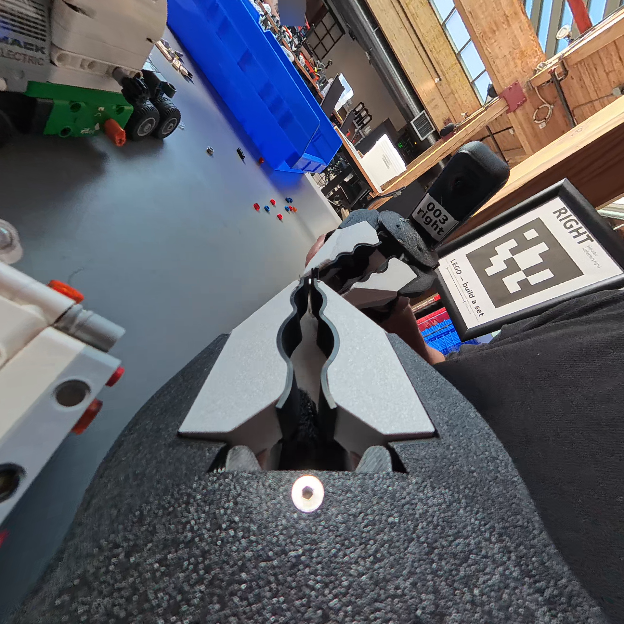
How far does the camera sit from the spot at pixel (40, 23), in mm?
The spot at pixel (40, 23) sits about 100 millimetres away.
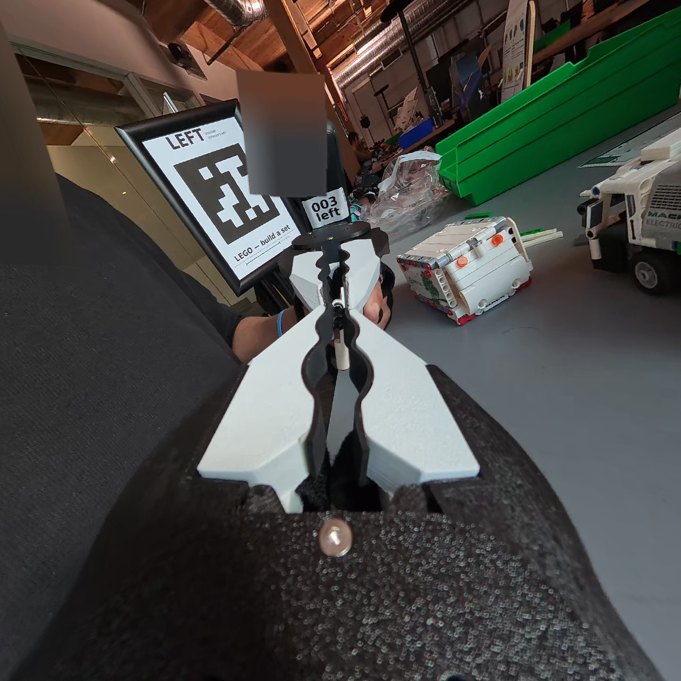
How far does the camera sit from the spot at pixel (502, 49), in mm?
The spot at pixel (502, 49) sits about 4311 millimetres away.
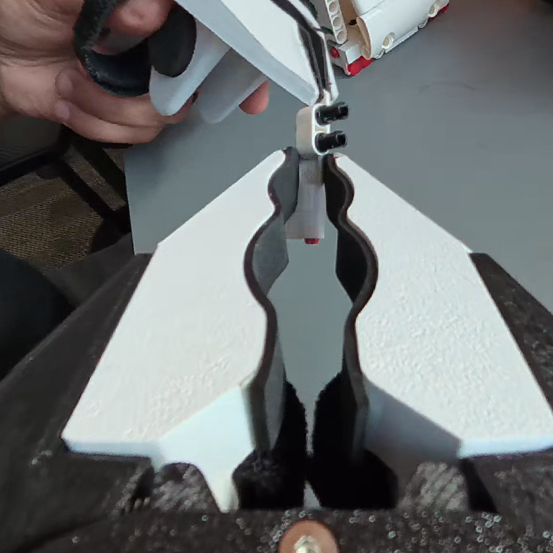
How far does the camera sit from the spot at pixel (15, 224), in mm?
The spot at pixel (15, 224) sits about 1382 millimetres away.
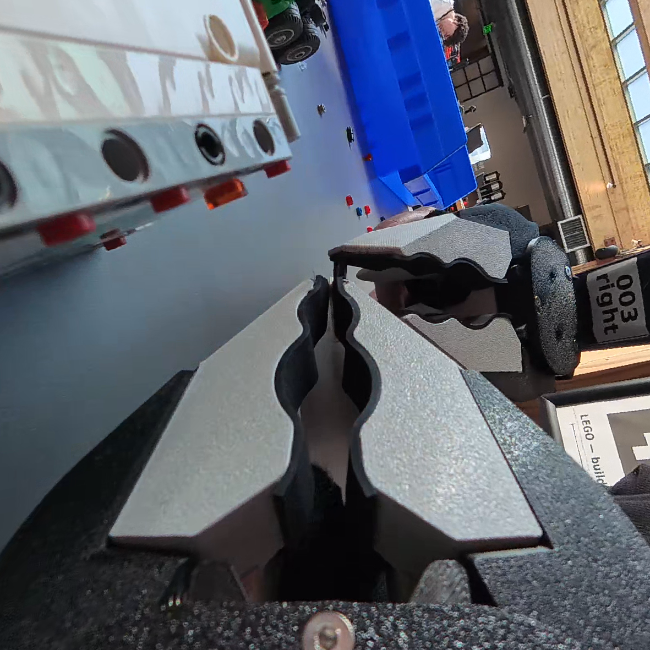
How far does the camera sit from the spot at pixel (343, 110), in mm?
The spot at pixel (343, 110) sits about 437 millimetres away.
